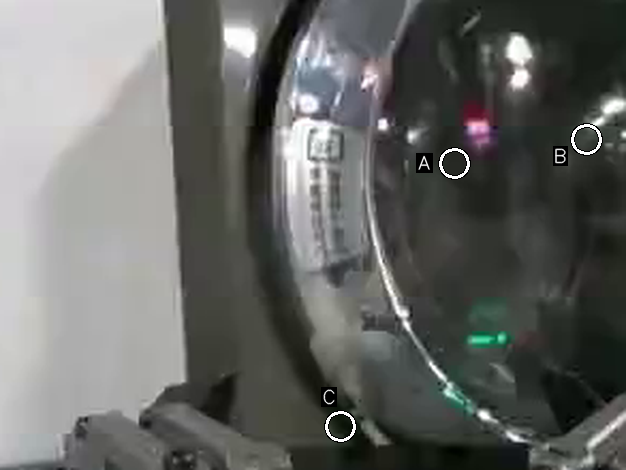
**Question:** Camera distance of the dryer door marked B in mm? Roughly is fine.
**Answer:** 592 mm

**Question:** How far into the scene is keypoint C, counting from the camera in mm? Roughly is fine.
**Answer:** 523 mm

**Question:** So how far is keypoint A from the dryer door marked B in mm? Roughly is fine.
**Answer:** 125 mm

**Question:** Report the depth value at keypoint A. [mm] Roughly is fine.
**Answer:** 570 mm

